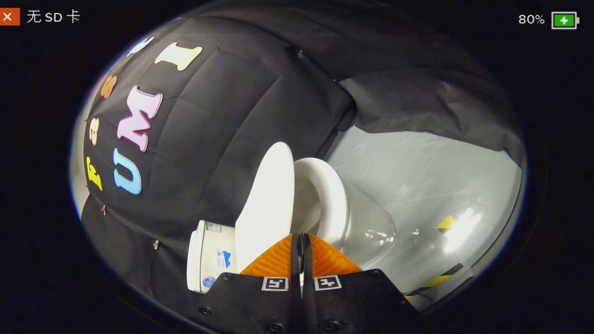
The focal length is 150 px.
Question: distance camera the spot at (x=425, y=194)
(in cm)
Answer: Estimated at 45.3 centimetres.

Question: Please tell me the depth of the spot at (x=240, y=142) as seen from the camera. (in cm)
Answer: It's about 80.2 centimetres away.

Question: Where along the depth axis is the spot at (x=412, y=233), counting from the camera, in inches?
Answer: Estimated at 16.5 inches.

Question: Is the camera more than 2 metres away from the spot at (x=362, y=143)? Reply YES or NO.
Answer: NO.

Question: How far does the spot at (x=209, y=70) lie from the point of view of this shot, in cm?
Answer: The spot at (x=209, y=70) sits about 52.1 centimetres away.

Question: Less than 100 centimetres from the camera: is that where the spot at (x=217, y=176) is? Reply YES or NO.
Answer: YES.

